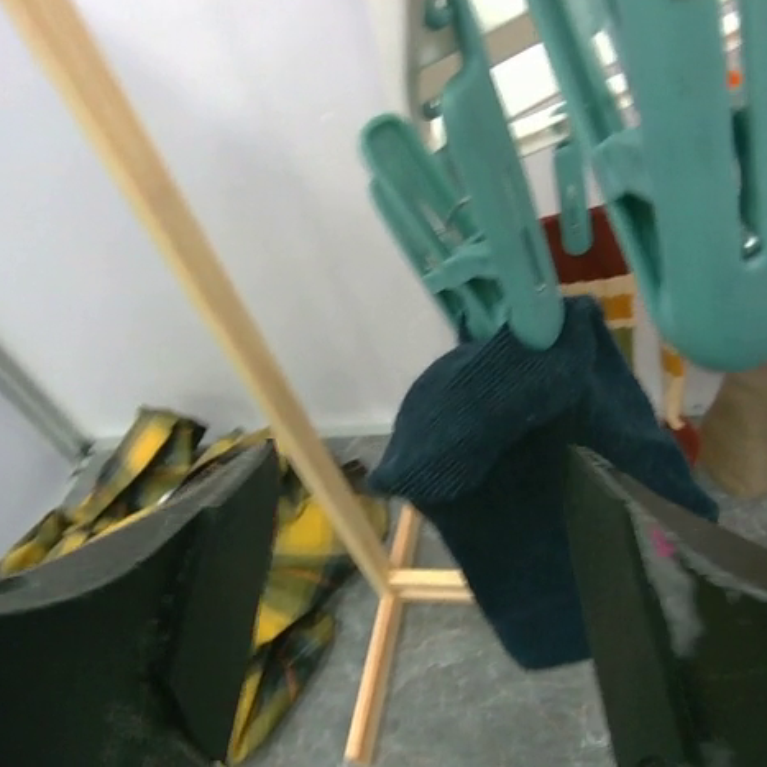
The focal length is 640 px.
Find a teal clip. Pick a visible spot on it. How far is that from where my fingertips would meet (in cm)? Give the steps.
Where the fingertips would meet: pixel (419, 464), depth ≈ 14.9 cm
Teal clip: pixel (574, 217), depth ≈ 33.5 cm
Forward = object depth - fingertip depth = 33.5 - 14.9 = 18.6 cm
Right of the fingertips ≈ 7.8 cm
Down from the fingertips ≈ -10.3 cm
Straight-line distance = √(forward² + right² + down²) = √(18.6² + 7.8² + (-10.3)²) = 22.6 cm
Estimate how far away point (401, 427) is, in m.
0.143
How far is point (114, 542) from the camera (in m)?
0.091
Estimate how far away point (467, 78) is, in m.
0.110
